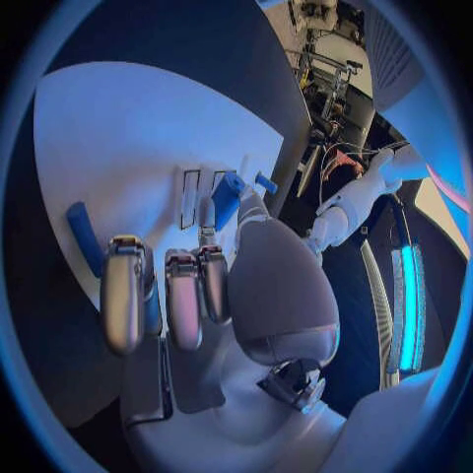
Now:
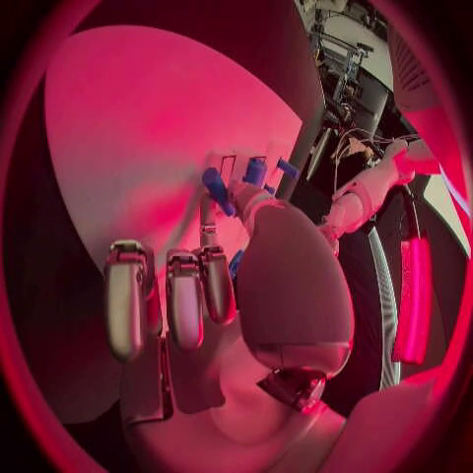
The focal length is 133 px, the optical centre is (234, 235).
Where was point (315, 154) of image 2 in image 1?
[305, 171]
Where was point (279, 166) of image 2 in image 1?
[258, 182]
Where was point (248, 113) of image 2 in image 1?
[216, 131]
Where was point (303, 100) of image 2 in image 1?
[282, 116]
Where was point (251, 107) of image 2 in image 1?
[219, 125]
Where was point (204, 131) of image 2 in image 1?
[168, 151]
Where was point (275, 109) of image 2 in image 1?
[248, 126]
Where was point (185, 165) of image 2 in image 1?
[150, 182]
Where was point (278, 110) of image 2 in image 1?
[252, 127]
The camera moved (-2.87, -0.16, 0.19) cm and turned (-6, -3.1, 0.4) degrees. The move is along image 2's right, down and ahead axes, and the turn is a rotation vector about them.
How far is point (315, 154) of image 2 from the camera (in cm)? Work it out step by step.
Same point in image 1: (305, 171)
Lens distortion: too large to triangulate
Depth by eye ≈ 137.4 cm
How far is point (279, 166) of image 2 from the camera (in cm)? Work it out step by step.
Same point in image 1: (258, 182)
Lens distortion: too large to triangulate
Depth by eye ≈ 23.6 cm
